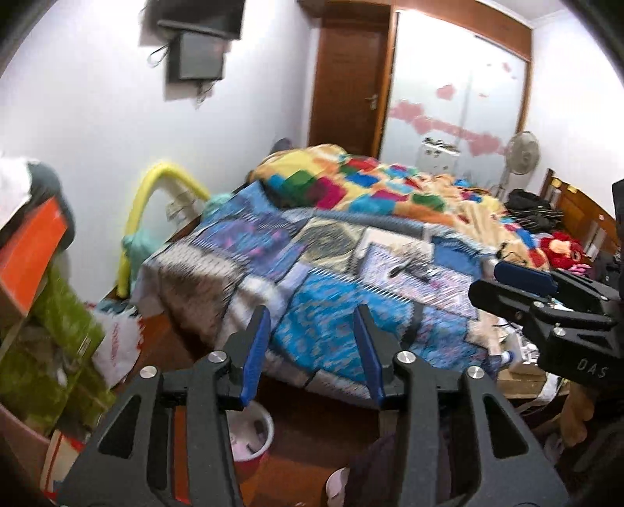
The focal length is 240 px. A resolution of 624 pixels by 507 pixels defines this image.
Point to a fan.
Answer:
(520, 156)

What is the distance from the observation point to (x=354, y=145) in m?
2.698

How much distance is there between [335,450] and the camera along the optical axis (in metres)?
0.537

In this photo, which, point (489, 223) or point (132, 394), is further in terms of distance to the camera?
point (489, 223)

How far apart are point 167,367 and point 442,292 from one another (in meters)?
0.913

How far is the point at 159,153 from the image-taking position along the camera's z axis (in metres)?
0.927

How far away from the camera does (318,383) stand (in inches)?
16.86

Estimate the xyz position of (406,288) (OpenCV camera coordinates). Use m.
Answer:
(0.210, 0.081, 0.503)

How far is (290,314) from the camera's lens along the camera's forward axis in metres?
0.457

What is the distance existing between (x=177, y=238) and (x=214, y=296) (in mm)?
986

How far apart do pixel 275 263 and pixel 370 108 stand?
102.81 inches

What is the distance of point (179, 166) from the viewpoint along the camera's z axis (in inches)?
43.06

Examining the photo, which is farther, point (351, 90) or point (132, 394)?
point (351, 90)

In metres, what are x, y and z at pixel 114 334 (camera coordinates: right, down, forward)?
(-0.684, 0.285, 0.580)

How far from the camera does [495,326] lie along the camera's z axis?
19.21 inches

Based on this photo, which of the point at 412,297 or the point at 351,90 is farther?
the point at 351,90

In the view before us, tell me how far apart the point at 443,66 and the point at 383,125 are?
88.5 cm

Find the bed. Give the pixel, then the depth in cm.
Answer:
(343, 273), 52.8 cm

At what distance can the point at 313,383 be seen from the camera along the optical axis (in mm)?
434
